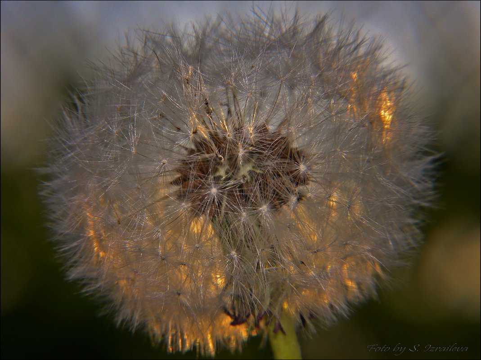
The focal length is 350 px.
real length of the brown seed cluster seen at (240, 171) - 0.6 inches
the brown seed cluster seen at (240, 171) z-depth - 1.5 inches
